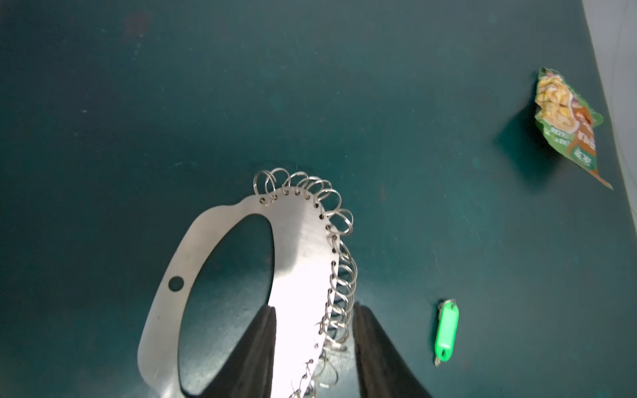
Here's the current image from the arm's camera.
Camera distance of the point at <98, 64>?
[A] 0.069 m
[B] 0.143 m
[B]

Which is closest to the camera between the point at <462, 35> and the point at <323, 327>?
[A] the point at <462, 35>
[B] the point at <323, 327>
[B]

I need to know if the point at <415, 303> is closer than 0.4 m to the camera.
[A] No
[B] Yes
[B]

